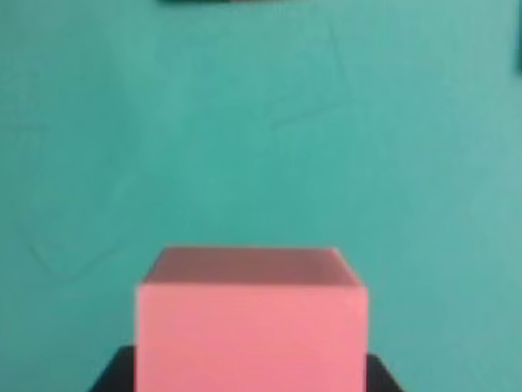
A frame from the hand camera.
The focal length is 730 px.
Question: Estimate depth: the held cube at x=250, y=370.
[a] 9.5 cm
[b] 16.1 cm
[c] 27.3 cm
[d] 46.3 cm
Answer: a

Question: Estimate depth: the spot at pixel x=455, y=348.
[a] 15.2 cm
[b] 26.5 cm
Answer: b

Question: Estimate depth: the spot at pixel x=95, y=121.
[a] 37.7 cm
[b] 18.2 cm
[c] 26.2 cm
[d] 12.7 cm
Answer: c

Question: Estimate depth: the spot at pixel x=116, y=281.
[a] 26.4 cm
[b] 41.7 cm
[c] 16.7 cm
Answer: a

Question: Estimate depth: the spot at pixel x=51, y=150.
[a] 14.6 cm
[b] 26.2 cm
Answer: b

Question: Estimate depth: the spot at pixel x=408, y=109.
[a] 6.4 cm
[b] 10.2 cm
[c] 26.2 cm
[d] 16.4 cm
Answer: c

